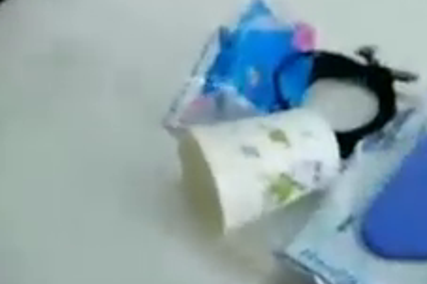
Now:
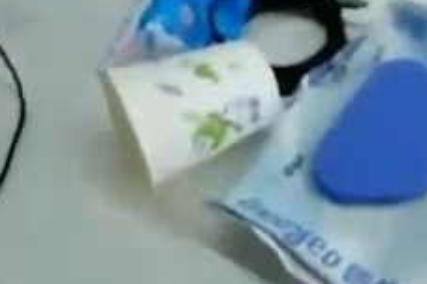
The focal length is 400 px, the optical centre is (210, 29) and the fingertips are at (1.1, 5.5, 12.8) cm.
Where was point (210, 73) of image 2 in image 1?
[284, 138]
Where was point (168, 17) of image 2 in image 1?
[238, 79]
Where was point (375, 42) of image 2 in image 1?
[422, 114]
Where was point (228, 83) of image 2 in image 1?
[298, 148]
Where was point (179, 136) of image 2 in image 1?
[253, 192]
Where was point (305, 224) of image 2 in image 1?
[354, 274]
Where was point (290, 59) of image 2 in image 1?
[346, 125]
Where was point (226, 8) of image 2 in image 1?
[289, 73]
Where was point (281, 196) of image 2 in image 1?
[334, 249]
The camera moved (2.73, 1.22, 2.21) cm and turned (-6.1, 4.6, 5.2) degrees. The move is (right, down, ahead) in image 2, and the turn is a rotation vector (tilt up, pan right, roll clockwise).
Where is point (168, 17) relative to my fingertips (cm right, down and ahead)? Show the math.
In image 1: (238, 79)
Lens distortion: small
Without the rotation = (238, 79) rotated by (6.1, -4.6, -5.2) degrees = (208, 35)
Shift in x = 208 - 168 = 40 px
Pixels from centre = 208 - 210 = -2 px
Depth = (focal length · move right - pixels from centre · move ahead) / shift = (400 · 2.73 - (-2) · 2.21) / 40 = (1092 - (-4.42)) / 40 = 1096.42 / 40 = 27.4 cm
Right of the camera = (x - centre x) · depth / focal length = (168 - 210) · 27.4 / 400 = -2.9 cm
Down from the camera = (y - centre y) · depth / focal length = (17 - 29) · 27.4 / 400 = -0.8 cm
From the fingertips = (right, down, depth) - fingertips = (-2.9, -0.8, 27.4) - (1.1, 5.5, 12.8) = (-4.0, -6.3, 14.6) cm
Would closing now pinch that exact spot? no
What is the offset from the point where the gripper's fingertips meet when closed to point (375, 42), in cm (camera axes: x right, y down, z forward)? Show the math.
In image 1: (422, 114)
Lens distortion: too large to triangulate
Estimated depth ≈ 26.0 cm
Right of the camera ≈ 11.4 cm
Down from the camera ≈ 0.9 cm
From the fingertips = (right, down, depth) - fingertips = (11.4, 0.9, 26.0) - (1.1, 5.5, 12.8) = (10.3, -4.6, 13.2) cm
Would closing now pinch that exact spot? no
